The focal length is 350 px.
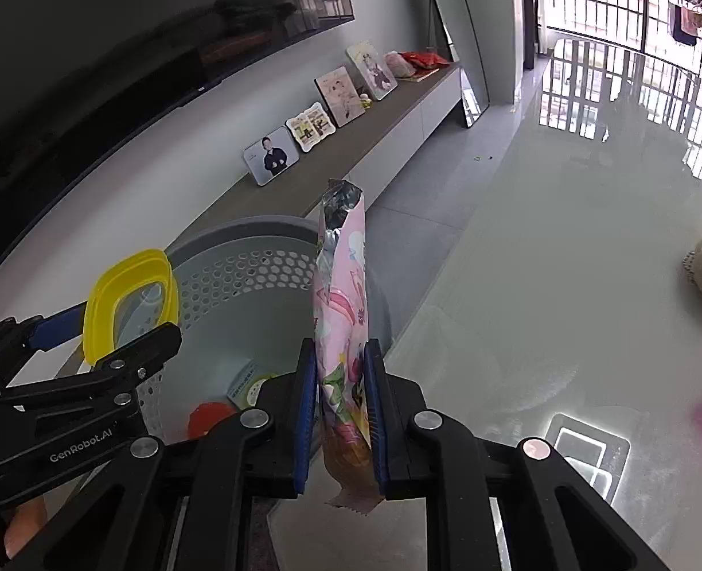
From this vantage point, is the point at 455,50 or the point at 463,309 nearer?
the point at 463,309

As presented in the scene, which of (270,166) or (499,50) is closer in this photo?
(270,166)

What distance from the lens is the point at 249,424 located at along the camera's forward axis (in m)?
0.074

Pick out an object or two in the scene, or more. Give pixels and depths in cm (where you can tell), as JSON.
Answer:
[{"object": "basket", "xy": [245, 276], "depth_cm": 36.8}, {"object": "lid", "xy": [131, 299]}, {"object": "pink snack wrapper", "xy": [341, 316], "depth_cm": 11.2}, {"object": "glass table", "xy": [566, 236]}]

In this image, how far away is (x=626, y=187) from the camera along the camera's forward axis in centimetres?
24.0

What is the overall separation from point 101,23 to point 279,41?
52.1 cm

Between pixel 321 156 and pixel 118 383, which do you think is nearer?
pixel 118 383

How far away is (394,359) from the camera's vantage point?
7.43 inches

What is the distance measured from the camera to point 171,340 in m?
0.155

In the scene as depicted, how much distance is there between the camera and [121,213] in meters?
0.722

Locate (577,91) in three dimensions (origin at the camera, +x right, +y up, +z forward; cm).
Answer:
(33.1, 27.3, 37.4)

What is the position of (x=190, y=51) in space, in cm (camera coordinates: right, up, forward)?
(-37.1, 54.6, 63.1)

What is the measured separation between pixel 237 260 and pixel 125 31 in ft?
2.062

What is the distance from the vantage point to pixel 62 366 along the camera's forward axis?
0.663 meters

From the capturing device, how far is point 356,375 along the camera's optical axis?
0.108m

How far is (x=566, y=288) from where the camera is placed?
0.193 metres

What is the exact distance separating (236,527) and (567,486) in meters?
0.063

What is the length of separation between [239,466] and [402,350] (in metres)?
0.139
